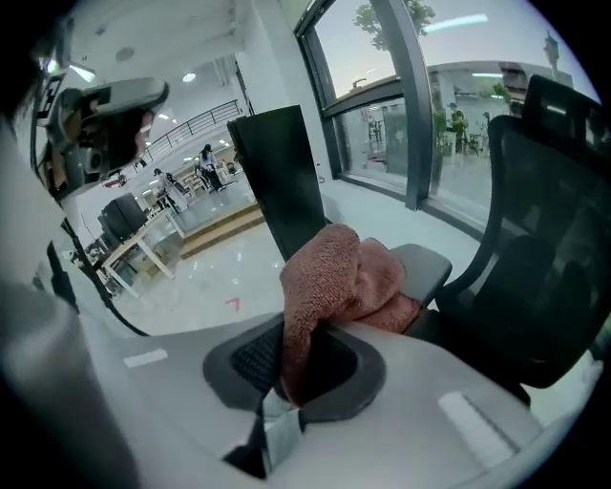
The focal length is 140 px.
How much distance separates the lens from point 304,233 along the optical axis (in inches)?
40.82

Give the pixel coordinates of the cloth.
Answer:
(336, 273)

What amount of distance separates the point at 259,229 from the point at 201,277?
0.942m

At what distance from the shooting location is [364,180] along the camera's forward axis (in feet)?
3.564

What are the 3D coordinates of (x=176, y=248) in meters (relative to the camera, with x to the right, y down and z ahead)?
(-2.377, 0.160, 2.225)

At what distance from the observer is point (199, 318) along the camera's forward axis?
3.374ft

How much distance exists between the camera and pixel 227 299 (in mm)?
1136

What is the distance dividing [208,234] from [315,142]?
6.669 ft

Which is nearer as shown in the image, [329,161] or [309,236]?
[309,236]

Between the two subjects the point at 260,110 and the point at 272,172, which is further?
the point at 260,110

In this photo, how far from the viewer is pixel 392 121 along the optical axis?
633 mm

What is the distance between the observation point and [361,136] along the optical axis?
3.151 feet

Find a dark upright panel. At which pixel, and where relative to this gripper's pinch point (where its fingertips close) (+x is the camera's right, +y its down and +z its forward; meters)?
(278, 191), offset (-0.127, -0.342, 0.709)

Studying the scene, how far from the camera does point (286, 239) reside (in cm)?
100.8

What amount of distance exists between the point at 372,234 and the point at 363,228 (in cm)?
9.1

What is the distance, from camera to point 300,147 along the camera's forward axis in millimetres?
727

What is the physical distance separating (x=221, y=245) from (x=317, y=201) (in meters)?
1.574

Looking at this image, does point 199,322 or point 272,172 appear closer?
point 272,172

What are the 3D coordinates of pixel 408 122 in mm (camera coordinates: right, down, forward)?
(514, -566, 476)
